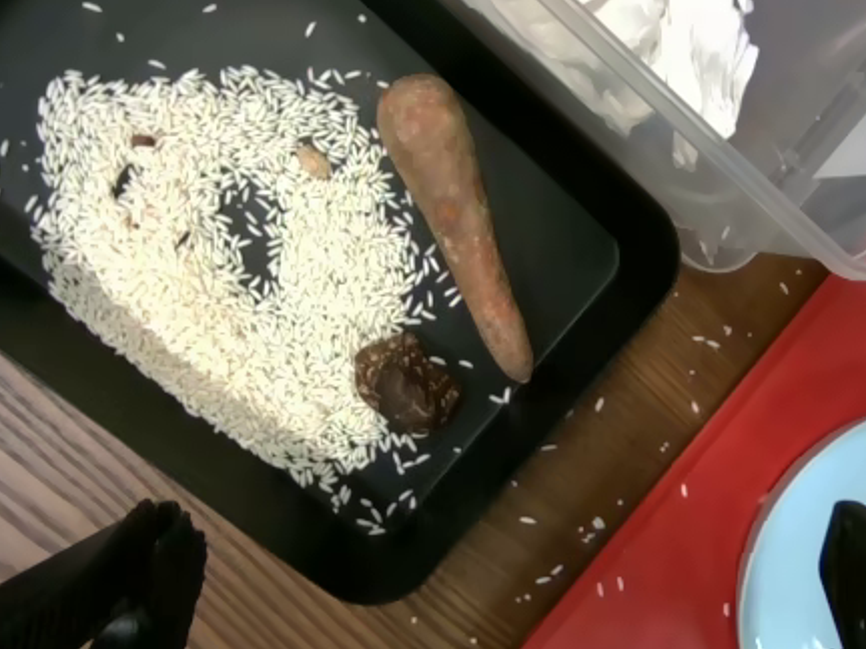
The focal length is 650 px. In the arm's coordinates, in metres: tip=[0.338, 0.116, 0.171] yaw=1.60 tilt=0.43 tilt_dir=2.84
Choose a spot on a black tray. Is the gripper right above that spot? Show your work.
Black tray: pixel (584, 231)
Where the gripper would land: (447, 367)
Gap right in the picture ≈ 0.058 m
Gap up in the picture ≈ 0.057 m
Picture right, in the arm's axes = (cos(yaw), sin(yaw)) = (cos(1.60), sin(1.60)) = (-0.029, 1.000)
Picture up, in the arm's axes = (-sin(yaw), cos(yaw)) = (-1.000, -0.029)
Move = gap right · picture right + gap up · picture up = 0.058 · (-0.029, 1.000) + 0.057 · (-1.000, -0.029) = (-0.059, 0.056) m
Goal = tip + move = (0.338, 0.116) + (-0.059, 0.056) = (0.279, 0.172) m
Distance to move = √((-0.059)² + 0.056²) = 0.081 m
Lined up (within 0.02 m)? 0.081 ≥ 0.02, so no
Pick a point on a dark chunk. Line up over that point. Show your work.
Dark chunk: pixel (405, 385)
Where the gripper would land: (447, 367)
Gap right in the picture ≈ -0.017 m
Gap up in the picture ≈ -0.004 m
Picture right, in the arm's axes = (cos(yaw), sin(yaw)) = (cos(1.60), sin(1.60)) = (-0.029, 1.000)
Picture up, in the arm's axes = (-sin(yaw), cos(yaw)) = (-1.000, -0.029)
Move = gap right · picture right + gap up · picture up = -0.017 · (-0.029, 1.000) + (-0.004) · (-1.000, -0.029) = (0.004, -0.017) m
Goal = tip + move = (0.338, 0.116) + (0.004, -0.017) = (0.342, 0.099) m
Distance to move = √(0.004² + (-0.017)²) = 0.017 m
Lined up before the move (within 0.02 m)? 0.017 < 0.02, so yes
